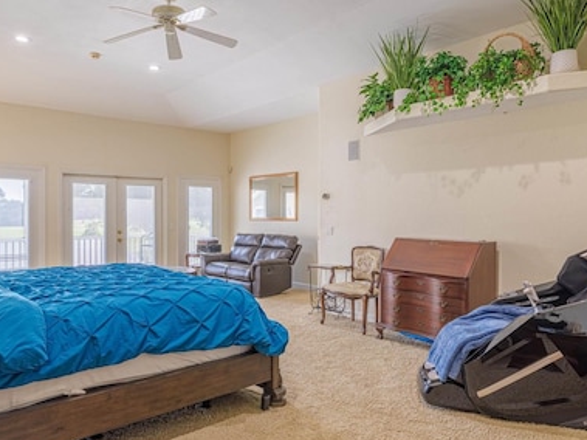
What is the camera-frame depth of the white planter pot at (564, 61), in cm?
338.5
